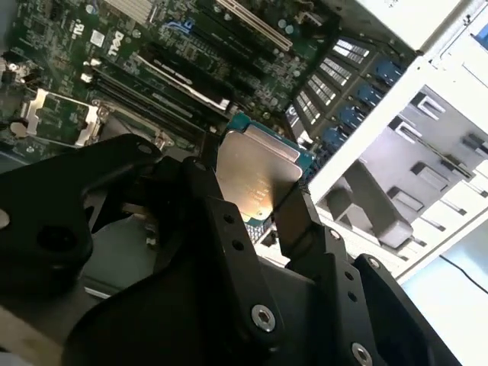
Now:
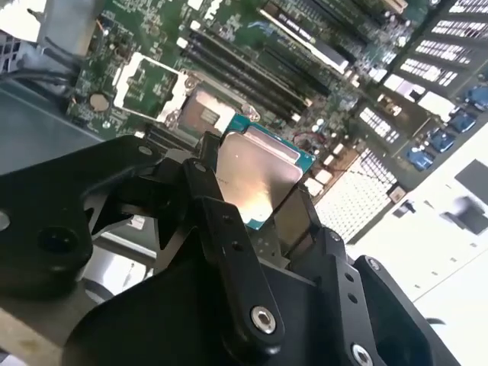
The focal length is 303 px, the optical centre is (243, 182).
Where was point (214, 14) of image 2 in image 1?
[117, 50]
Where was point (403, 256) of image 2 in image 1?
hidden
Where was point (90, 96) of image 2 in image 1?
[10, 123]
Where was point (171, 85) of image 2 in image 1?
[85, 114]
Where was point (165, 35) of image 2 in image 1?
[73, 69]
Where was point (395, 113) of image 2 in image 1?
hidden
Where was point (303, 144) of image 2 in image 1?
hidden
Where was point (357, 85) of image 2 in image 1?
hidden
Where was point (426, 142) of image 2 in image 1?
hidden
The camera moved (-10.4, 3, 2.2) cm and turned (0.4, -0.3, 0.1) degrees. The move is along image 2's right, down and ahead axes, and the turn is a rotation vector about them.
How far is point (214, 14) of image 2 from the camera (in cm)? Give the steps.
Match in image 1: (117, 50)
Lens distortion: small
With the camera's turn undone = (117, 50) rotated by (-0.4, 0.3, -0.1) degrees = (119, 53)
Parallax in x = 119 - 214 = -95 px
Pixels from centre = 119 - 243 = -124 px
Depth = (focal length × move right - pixels from centre × move ahead) / parallax = (303 × (-10.4) - (-124) × 2.2) / (-95) = (-3151.2 - (-272.8)) / (-95) = -2878.4 / (-95) = 30.3 cm
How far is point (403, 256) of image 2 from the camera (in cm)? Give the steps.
Match in image 1: hidden, so can't triangulate
Estimated depth ≈ 51.3 cm
